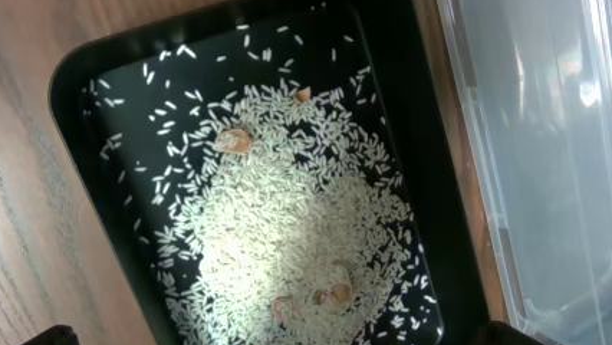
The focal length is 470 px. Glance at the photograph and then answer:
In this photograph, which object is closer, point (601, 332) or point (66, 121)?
point (66, 121)

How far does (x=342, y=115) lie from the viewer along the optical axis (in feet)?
0.95

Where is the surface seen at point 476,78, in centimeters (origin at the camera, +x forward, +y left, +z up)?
(32.3, -11.3, 6.3)

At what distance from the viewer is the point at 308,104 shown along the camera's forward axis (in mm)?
278

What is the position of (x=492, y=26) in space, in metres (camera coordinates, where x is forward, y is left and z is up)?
(0.321, -0.123, 0.097)

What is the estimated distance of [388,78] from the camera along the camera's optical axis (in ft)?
0.95

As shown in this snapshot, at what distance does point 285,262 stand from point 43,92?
0.532 ft

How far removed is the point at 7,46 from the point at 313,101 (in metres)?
0.16

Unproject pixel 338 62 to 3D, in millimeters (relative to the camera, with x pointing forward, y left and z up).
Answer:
(284, -19, 66)

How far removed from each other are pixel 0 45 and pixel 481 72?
0.29 metres

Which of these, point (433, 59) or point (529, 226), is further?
point (529, 226)

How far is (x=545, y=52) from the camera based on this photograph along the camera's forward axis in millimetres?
339

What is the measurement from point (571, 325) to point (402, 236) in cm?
18.0

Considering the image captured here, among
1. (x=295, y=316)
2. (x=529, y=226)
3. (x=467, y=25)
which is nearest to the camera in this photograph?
(x=295, y=316)

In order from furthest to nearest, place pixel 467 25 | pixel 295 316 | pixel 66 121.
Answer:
pixel 467 25 → pixel 295 316 → pixel 66 121

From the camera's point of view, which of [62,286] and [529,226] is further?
[529,226]

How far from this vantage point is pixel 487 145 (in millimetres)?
334

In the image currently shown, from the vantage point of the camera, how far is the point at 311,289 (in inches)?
11.50

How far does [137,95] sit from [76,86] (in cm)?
3.1

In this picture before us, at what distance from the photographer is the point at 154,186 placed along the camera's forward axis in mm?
249

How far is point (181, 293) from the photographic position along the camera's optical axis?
26.1 centimetres

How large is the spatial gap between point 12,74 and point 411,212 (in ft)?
0.81

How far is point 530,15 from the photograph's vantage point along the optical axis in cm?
33.0
